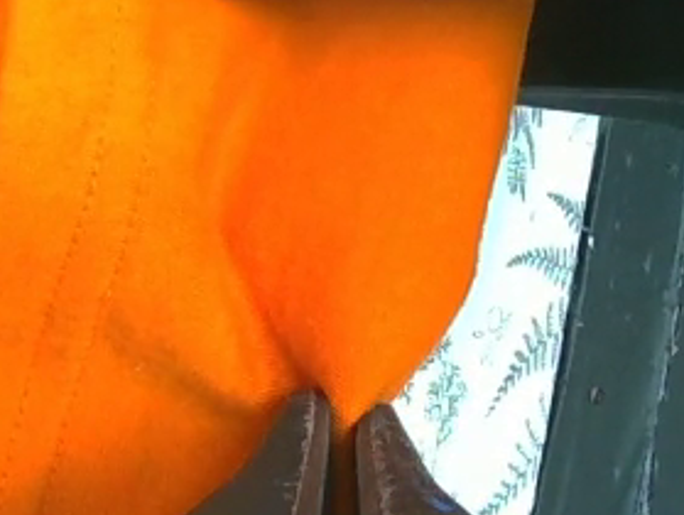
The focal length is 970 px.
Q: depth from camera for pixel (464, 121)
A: About 14.4 cm.
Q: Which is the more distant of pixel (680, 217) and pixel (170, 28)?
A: Pixel (680, 217).
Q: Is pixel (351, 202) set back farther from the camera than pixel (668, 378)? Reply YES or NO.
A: NO.
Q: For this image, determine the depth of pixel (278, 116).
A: About 15.2 cm.
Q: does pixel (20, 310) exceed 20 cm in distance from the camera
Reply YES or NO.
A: NO.
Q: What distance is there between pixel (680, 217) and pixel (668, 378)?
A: About 6.0 cm.
